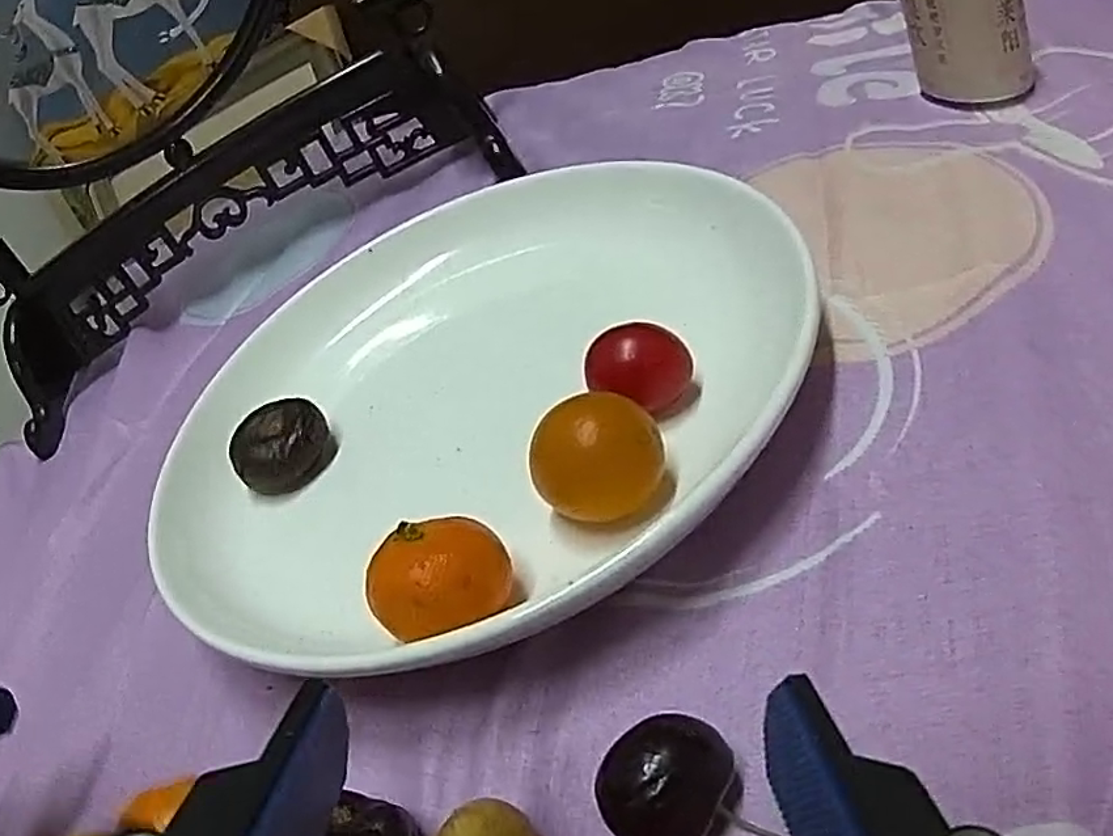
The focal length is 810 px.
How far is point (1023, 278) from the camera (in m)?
0.237
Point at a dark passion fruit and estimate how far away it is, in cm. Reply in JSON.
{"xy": [282, 446], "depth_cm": 29.2}
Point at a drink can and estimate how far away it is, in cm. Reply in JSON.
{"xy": [967, 13], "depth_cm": 29.7}
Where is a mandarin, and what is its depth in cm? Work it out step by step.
Position in the image: (439, 579)
Endpoints: (366, 597), (507, 550)
Size in pixels = √((507 − 366)² + (597 − 550)²) = 149 px
Physical size ≈ 4.0 cm
Depth = focal length × physical size ÷ size in pixels = 810 × 4.0 ÷ 149 = 21.7 cm
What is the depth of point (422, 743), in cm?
21.0
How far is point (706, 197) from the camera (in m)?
0.297
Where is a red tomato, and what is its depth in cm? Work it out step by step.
Position in the image: (639, 367)
Endpoints: (591, 343), (693, 386)
Size in pixels = √((693 − 591)² + (386 − 343)²) = 111 px
Physical size ≈ 3.4 cm
Depth = focal length × physical size ÷ size in pixels = 810 × 3.4 ÷ 111 = 24.8 cm
